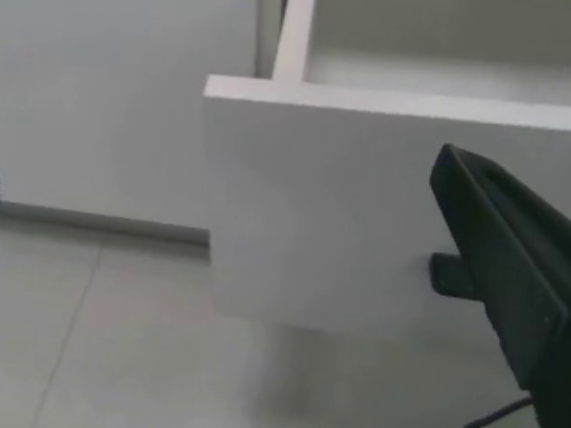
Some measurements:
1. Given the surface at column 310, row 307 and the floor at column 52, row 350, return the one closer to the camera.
The surface at column 310, row 307.
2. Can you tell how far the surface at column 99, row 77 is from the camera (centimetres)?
59.6 centimetres.
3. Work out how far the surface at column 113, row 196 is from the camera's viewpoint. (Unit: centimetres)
74.1 centimetres.
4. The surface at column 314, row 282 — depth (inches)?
15.7 inches.
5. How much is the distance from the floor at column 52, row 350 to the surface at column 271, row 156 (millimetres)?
584 millimetres.
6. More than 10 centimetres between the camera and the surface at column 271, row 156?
Yes.
